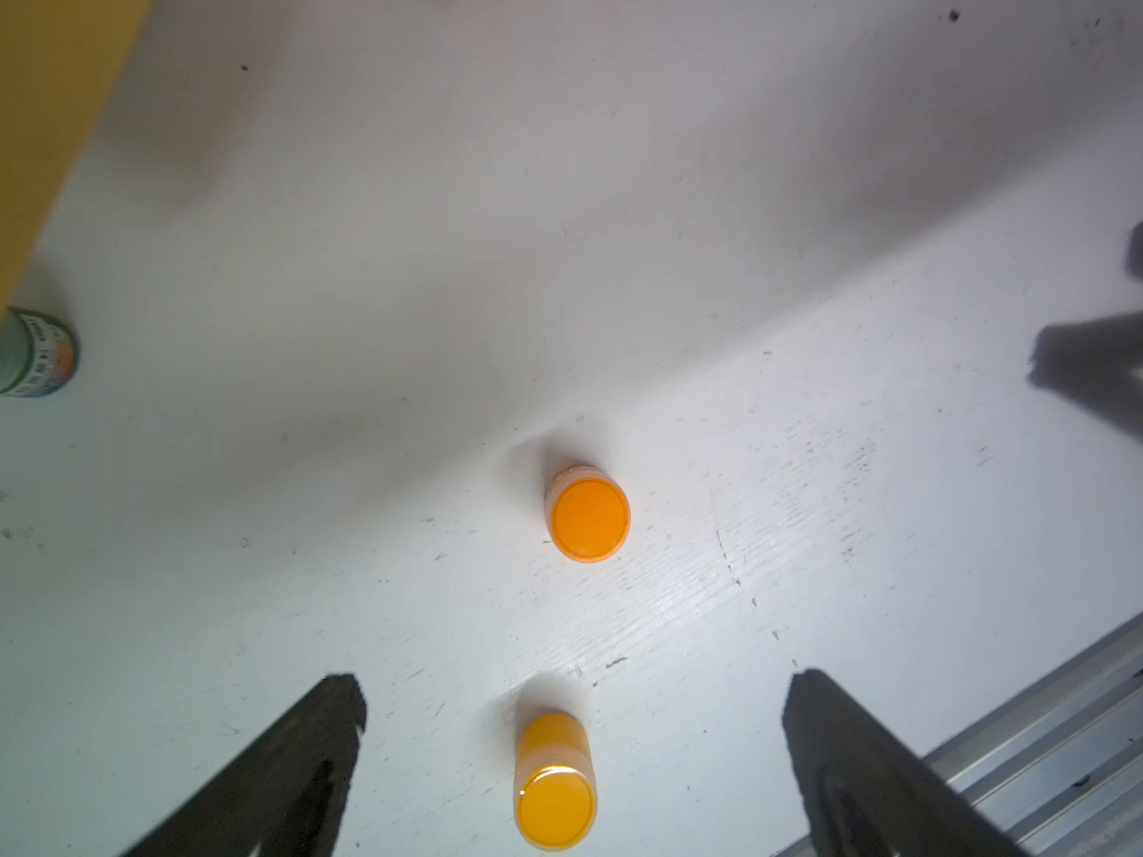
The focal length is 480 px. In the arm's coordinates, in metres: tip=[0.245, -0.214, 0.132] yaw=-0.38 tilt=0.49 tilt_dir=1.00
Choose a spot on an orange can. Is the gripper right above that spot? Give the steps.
Orange can: pixel (555, 785)
Going straight down, the gripper lands at: (550, 543)
Offset right in the image ≈ 0.000 m
Offset up in the image ≈ -0.081 m
Image right, in the arm's axes = (cos(yaw), sin(yaw)) = (cos(-0.38), sin(-0.38)) = (0.929, -0.371)
Image up, in the arm's axes = (-sin(yaw), cos(yaw)) = (0.371, 0.929)
Move = offset right · image right + offset up · image up = 0.000 · (0.929, -0.371) + (-0.081) · (0.371, 0.929) = (-0.030, -0.075) m
New position = tip + move = (0.245, -0.214) + (-0.030, -0.075) = (0.215, -0.289) m
Distance to move = √((-0.030)² + (-0.075)²) = 0.081 m
Lined up (within 0.02 m)? 0.081 ≥ 0.02, so no
